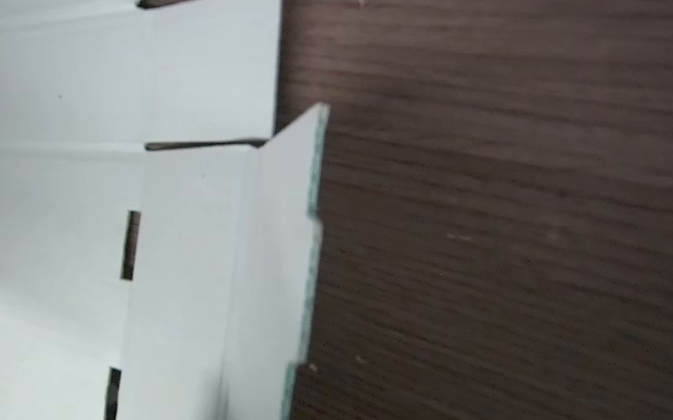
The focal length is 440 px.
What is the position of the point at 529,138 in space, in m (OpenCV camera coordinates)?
(0.037, -0.014, 0.104)

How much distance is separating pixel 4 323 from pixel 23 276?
0.018m

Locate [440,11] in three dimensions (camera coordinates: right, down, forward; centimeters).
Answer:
(2.1, -4.1, 10.7)

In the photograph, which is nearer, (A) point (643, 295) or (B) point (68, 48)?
(A) point (643, 295)

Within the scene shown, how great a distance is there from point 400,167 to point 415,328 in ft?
0.114

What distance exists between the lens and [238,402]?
9.1 cm

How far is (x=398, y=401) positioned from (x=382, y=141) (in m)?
0.057

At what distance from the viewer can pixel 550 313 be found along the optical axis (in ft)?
0.338

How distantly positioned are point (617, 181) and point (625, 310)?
0.075 ft

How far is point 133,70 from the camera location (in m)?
0.116

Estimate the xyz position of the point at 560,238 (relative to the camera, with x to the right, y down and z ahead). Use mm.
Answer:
(42, 5, 103)

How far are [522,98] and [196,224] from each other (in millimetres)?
78

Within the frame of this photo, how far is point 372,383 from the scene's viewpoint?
4.32 inches

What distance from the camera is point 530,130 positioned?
0.340ft

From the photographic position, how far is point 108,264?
0.116 metres

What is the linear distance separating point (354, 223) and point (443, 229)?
0.019 meters

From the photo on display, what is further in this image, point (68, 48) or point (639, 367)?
point (68, 48)

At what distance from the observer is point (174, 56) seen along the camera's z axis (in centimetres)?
11.4

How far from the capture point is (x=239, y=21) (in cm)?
11.2

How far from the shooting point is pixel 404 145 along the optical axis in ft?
0.355
